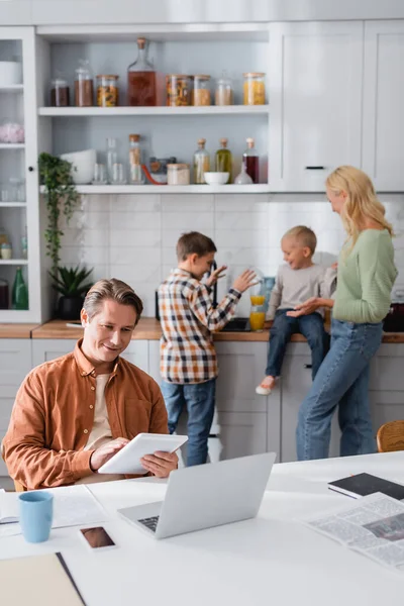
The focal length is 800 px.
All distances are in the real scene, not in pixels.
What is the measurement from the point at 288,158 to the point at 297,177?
0.11m

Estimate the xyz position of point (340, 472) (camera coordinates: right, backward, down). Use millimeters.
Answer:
(371, -2137, 452)

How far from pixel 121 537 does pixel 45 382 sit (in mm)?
651

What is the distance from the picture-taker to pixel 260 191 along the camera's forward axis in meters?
4.12

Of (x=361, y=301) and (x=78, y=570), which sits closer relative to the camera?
(x=78, y=570)

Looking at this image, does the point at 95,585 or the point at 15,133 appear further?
the point at 15,133

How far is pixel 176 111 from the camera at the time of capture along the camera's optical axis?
13.5ft

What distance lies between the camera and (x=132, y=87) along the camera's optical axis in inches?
166

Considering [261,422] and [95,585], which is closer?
[95,585]

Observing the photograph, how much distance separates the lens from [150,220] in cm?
446

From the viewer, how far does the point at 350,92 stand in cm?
398

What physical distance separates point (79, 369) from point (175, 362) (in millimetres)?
1527

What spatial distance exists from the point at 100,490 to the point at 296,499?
0.48 m

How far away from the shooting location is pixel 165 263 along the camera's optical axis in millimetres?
4480

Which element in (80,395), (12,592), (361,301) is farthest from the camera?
(361,301)

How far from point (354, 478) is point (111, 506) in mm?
639

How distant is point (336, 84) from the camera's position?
3.98m

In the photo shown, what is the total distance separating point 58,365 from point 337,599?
1.10 m

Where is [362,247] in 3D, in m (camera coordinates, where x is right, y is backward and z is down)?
(0.68, -3.41, -0.23)

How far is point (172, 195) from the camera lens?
4.44m

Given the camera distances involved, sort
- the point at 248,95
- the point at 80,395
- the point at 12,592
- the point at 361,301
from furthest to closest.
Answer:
the point at 248,95 > the point at 361,301 > the point at 80,395 > the point at 12,592

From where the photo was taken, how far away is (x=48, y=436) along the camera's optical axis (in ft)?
7.24

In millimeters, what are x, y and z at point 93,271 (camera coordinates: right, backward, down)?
(-612, -4508, -179)
